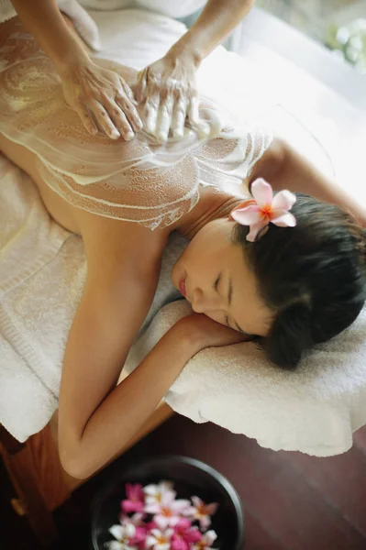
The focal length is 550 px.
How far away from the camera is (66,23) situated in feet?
3.78

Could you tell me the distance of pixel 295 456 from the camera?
1.55 metres

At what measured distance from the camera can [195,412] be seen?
38.4 inches

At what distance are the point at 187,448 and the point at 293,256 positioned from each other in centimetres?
88

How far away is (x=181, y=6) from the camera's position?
1364 mm

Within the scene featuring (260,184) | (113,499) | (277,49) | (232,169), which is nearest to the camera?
(260,184)

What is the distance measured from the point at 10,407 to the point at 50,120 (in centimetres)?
53

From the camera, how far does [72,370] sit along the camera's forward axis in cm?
92

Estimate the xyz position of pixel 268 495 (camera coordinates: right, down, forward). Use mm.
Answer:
(227, 588, 1469)

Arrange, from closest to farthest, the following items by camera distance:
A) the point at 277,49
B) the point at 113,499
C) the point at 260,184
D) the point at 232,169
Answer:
the point at 260,184, the point at 232,169, the point at 113,499, the point at 277,49

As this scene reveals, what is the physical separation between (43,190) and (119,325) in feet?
1.14

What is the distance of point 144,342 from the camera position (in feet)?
3.46

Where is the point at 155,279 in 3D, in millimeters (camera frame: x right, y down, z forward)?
(-49, 7, 989)

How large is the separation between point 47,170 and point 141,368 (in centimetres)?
40

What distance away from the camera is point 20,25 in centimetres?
120

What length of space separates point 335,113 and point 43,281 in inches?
36.1

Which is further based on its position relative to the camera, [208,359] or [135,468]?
[135,468]

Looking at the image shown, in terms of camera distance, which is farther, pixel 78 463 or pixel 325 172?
pixel 325 172

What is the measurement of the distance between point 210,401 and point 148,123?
0.51 meters

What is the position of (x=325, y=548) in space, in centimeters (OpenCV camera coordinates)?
(36, 69, 139)

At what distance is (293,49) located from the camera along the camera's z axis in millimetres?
1508

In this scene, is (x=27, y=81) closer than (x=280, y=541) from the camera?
Yes

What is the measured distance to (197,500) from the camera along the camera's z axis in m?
1.31
